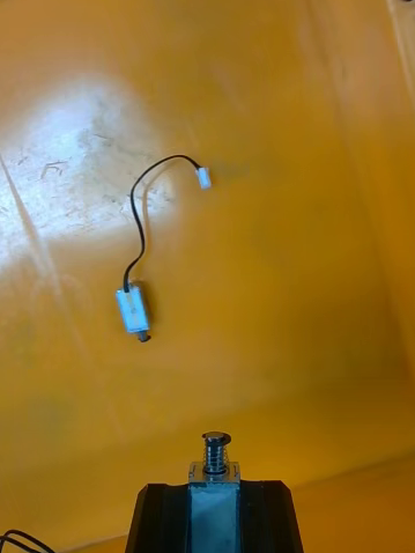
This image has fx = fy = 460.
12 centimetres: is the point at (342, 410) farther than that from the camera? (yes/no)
yes
